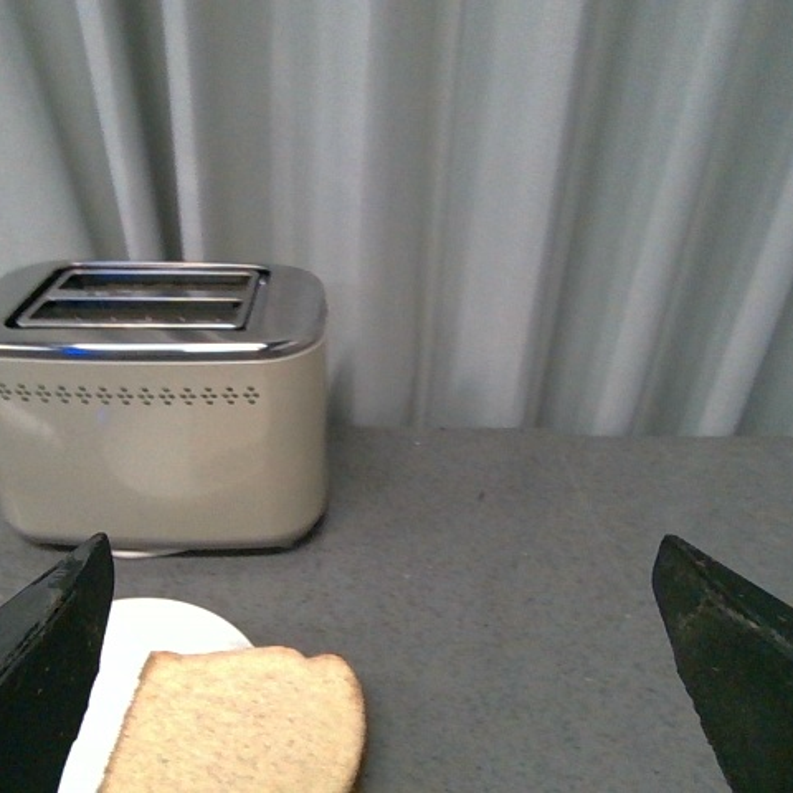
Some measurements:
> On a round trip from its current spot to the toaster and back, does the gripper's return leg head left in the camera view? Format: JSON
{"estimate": "no"}
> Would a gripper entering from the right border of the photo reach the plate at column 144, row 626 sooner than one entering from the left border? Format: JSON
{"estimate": "no"}
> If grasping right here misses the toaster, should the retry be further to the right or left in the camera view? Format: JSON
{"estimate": "left"}
